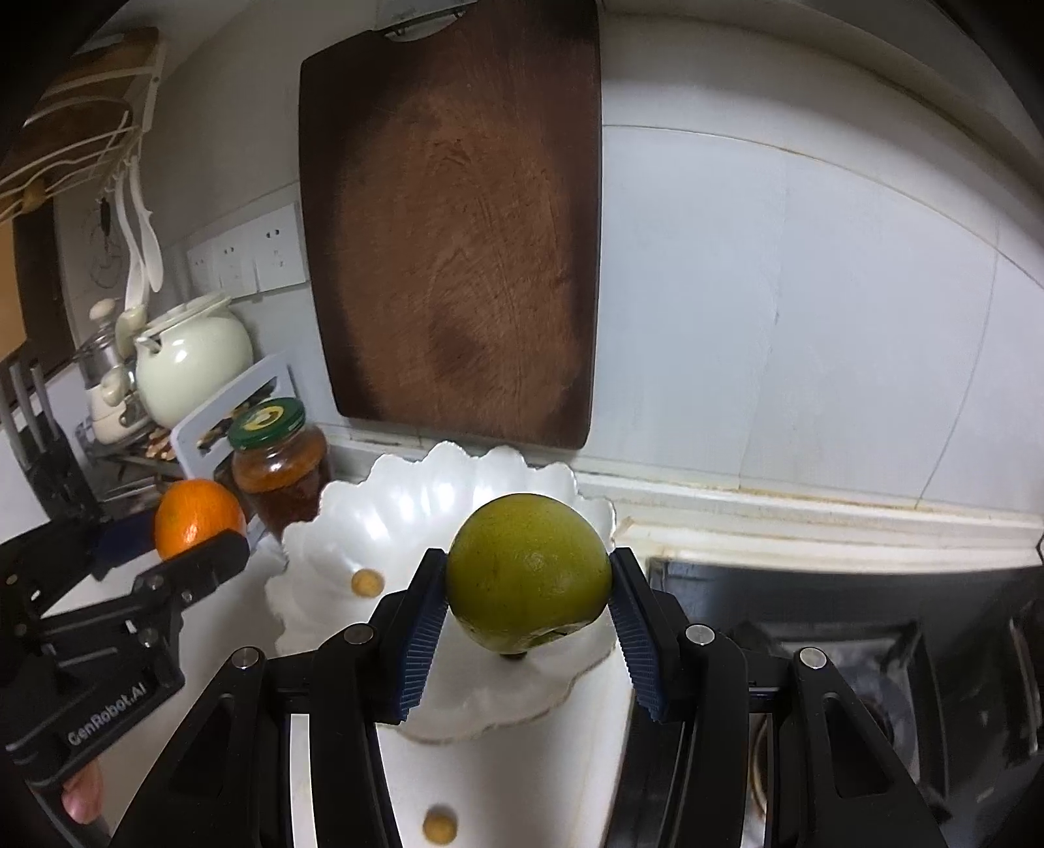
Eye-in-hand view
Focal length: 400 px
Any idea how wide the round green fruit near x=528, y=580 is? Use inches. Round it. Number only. 2
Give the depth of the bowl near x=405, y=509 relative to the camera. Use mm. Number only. 381
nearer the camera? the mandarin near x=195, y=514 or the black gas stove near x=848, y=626 mandarin
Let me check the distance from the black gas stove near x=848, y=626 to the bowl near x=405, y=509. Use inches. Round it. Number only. 16
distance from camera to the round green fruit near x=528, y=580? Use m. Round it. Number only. 0.10
